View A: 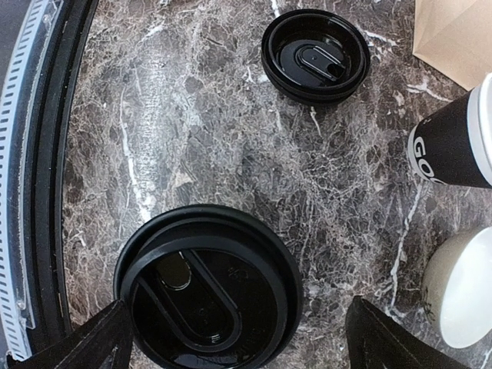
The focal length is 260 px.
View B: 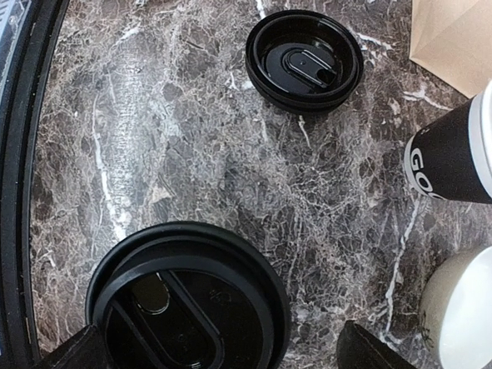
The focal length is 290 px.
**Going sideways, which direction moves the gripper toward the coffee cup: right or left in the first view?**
right

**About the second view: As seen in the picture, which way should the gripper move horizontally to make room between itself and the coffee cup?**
left

